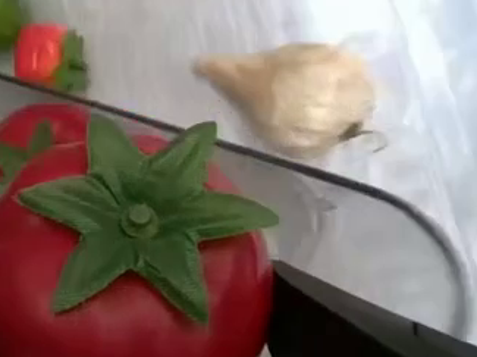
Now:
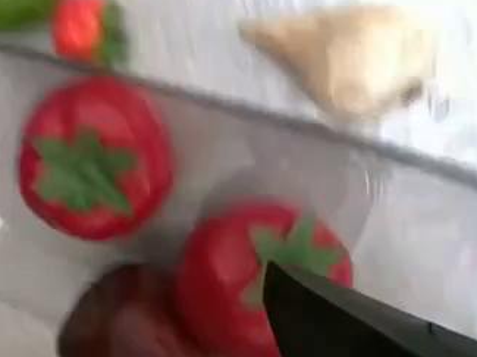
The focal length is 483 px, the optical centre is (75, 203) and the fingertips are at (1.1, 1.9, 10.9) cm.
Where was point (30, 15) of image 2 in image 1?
out of view
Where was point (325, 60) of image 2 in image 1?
[270, 96]
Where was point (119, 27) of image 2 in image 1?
[78, 55]
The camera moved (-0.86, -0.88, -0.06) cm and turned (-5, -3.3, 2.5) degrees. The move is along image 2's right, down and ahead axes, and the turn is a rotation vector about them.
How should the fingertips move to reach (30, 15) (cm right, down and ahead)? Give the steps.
In image 1: out of view, so can't triangulate
Estimated depth ≈ 20.5 cm
Right of the camera = (x - centre x) × depth / focal length = (30 - 75) × 20.5 / 483 = -1.9 cm
Down from the camera = (y - centre y) × depth / focal length = (15 - 203) × 20.5 / 483 = -8.0 cm
Offset = (right, down, depth) - fingertips = (-1.9, -8.0, 20.5) - (1.1, 1.9, 10.9) = (-3.0, -9.9, 9.6) cm
Is that point where the fingertips would close? no
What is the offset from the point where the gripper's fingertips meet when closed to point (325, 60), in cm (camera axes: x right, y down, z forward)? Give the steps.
In image 1: (270, 96)
Lens distortion: small
Without the rotation = (270, 96) rotated by (5, 3.3, -2.5) degrees = (302, 38)
Disparity in x = 302 - 325 = -23 px
Pixels from centre = 302 - 75 = 227 px
Depth = (focal length × move right - pixels from centre × move ahead) / disparity = (483 × (-0.86) - 227 × (-0.06)) / (-23) = (-415.38 - (-13.62)) / (-23) = -401.76 / (-23) = 17.5 cm
Right of the camera = (x - centre x) × depth / focal length = (325 - 75) × 17.5 / 483 = 9.1 cm
Down from the camera = (y - centre y) × depth / focal length = (60 - 203) × 17.5 / 483 = -5.2 cm
Offset = (right, down, depth) - fingertips = (9.1, -5.2, 17.5) - (1.1, 1.9, 10.9) = (8.0, -7.1, 6.6) cm
Is that point where the fingertips would close? no
